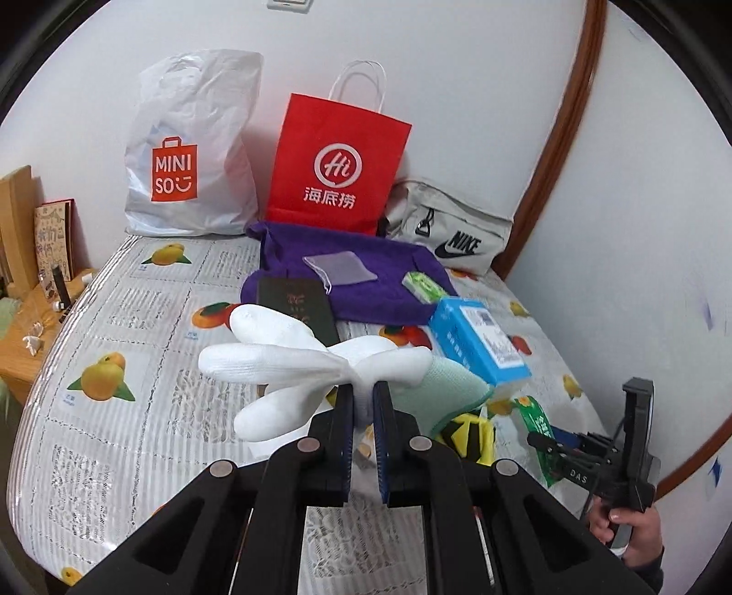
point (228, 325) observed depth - 31 cm.
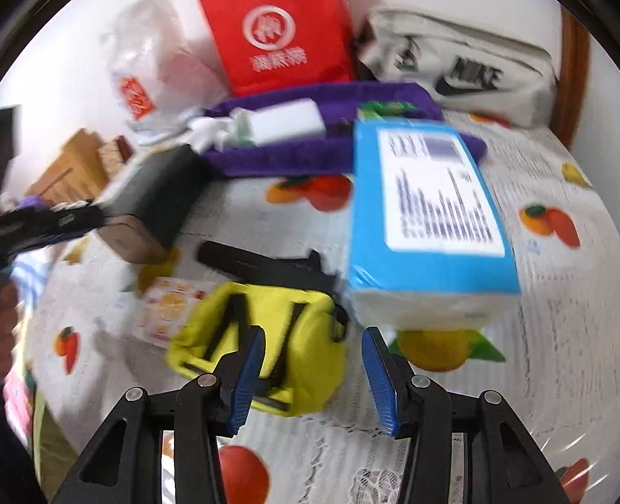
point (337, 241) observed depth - 19 cm.
